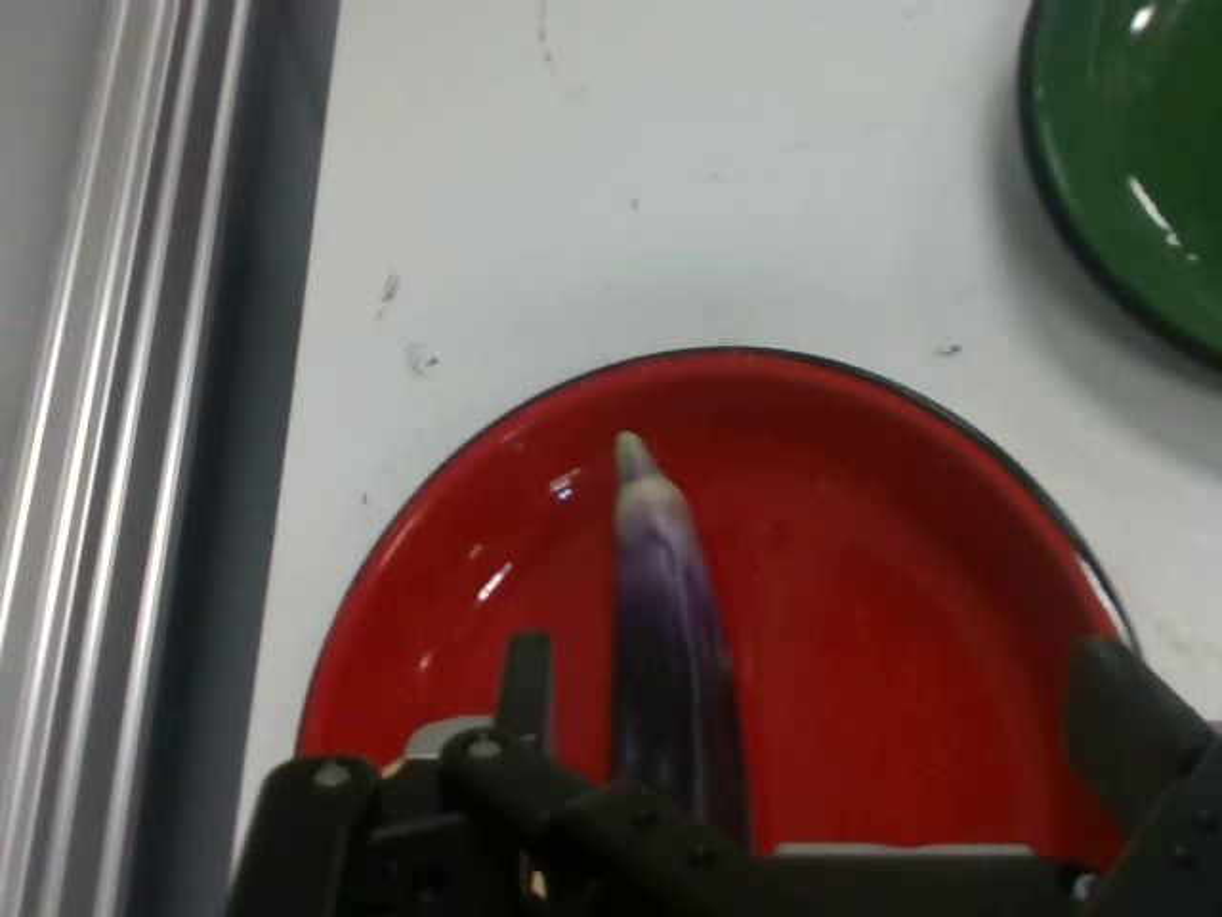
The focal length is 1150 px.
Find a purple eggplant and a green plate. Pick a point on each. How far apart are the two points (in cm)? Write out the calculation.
Purple eggplant: at (676, 698), depth ≈ 31.0 cm
Green plate: at (1121, 75), depth ≈ 34.0 cm
Gap in the image plane ≈ 22.0 cm
Depth gap = 34.0 - 31.0 = 3.0 cm
Total distance = √(gap in the image plane² + depth gap²) = √(22.0² + 3.0²) = 22.2 cm
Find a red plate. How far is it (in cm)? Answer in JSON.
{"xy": [909, 591], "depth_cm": 32.1}
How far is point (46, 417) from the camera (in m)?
0.523
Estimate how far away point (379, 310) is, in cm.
44.0
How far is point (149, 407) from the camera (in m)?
0.533
